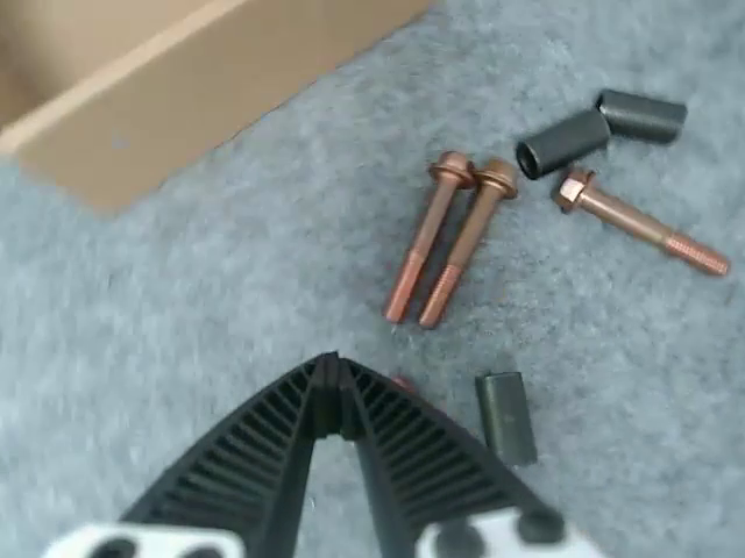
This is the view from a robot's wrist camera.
Operator: Find the true width of the lone sleeve. Use metres. Answer in JSON.
Robot: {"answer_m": 0.02}
Operator: Please report the distance between the lens and the lone sleeve. Use metres. Answer in JSON.
Robot: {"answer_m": 0.20}
